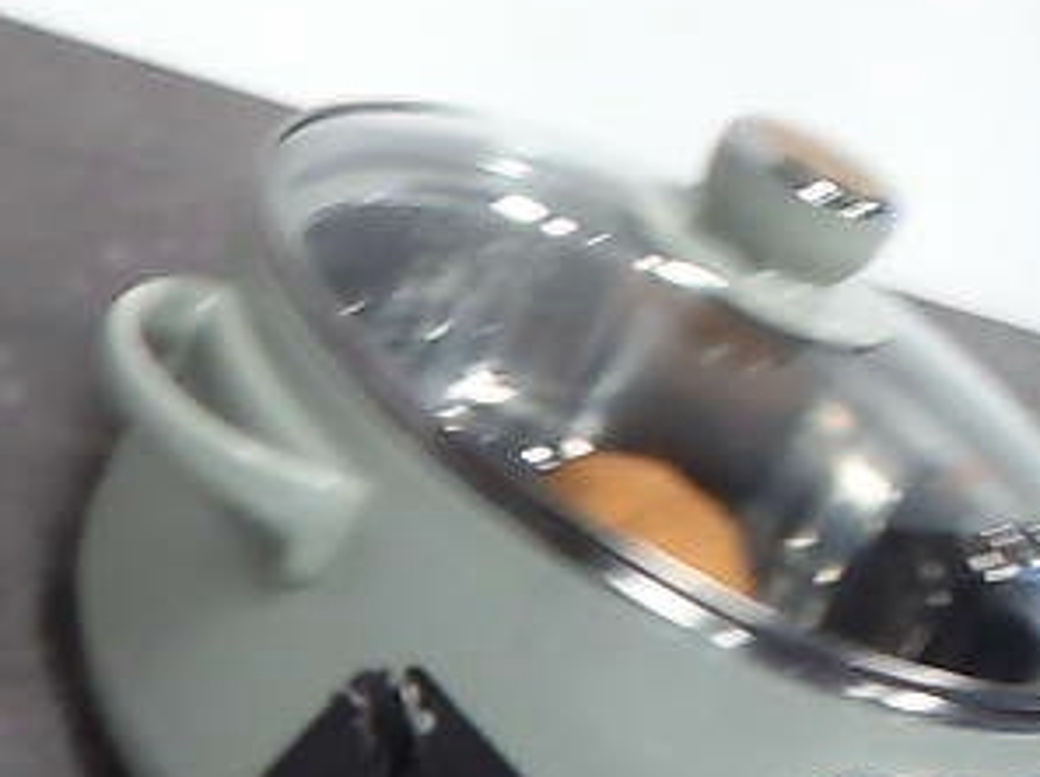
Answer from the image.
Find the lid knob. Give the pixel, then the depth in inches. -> (x=793, y=190), 13.7 in
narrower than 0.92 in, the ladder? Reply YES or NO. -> There isn't a ladder in this view.
